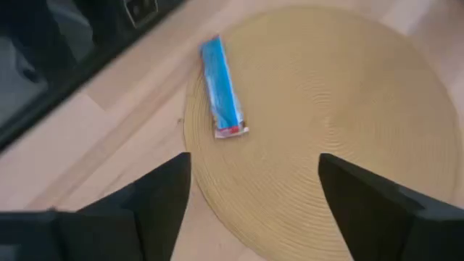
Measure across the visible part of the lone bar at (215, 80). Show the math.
Actual size: about 12.8 cm
Edge pixels: (204, 43), (232, 136)
Size in the image = sqrt((232 - 204)^2 + (136 - 43)^2) = 97 px
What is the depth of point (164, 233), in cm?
8.0
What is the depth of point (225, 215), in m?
0.27
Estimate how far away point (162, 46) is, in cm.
32.1
